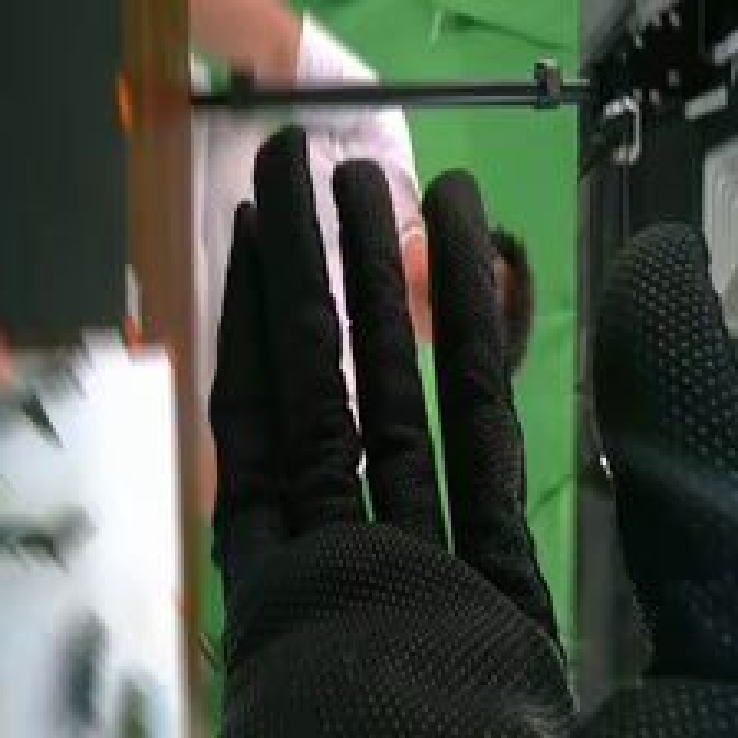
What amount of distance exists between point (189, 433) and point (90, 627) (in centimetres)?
17.3

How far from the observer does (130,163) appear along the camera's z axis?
326 millimetres

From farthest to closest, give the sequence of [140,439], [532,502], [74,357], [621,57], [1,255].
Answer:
1. [532,502]
2. [621,57]
3. [140,439]
4. [74,357]
5. [1,255]

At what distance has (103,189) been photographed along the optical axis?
29.3cm

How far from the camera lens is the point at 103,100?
29.4cm

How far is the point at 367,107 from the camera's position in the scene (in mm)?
475

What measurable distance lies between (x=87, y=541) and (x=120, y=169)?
172mm

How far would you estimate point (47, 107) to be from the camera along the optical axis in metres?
0.242

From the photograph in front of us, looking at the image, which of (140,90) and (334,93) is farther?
(334,93)

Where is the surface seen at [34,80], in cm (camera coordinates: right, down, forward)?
(-21.2, -10.1, 23.2)

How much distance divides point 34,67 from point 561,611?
5.428ft

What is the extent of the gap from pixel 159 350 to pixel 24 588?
170 millimetres

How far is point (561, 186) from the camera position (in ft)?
4.837

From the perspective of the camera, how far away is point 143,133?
347 millimetres

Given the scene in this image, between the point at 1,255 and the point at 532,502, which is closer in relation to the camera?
the point at 1,255

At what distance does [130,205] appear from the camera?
0.326m

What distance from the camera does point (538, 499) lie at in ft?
4.701

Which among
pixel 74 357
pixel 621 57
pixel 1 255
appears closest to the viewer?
pixel 1 255

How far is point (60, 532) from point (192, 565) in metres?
0.199

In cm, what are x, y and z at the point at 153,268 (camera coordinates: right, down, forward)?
(-21.4, -5.4, 36.1)

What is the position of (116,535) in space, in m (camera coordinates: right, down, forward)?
(-0.210, 0.078, 0.304)

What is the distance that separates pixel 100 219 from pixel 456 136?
1373mm

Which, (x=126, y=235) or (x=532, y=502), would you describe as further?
(x=532, y=502)
